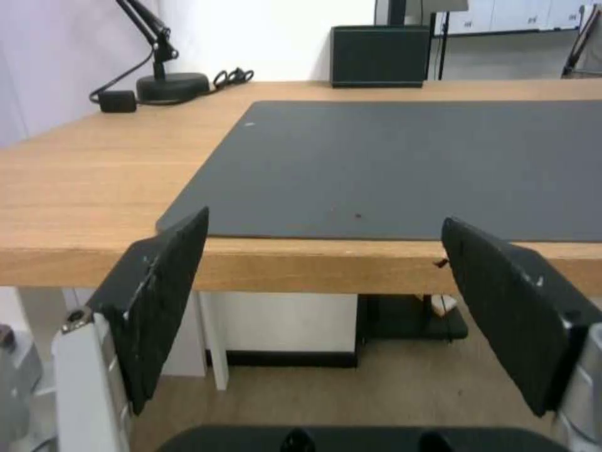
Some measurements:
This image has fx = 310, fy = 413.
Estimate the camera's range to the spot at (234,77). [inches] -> 28.6in
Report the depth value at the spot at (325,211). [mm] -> 245mm
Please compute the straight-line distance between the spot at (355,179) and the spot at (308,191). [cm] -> 4.8cm
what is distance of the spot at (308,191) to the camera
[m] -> 0.274m
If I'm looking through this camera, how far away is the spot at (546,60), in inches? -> 107.9in
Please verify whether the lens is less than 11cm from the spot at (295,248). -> no
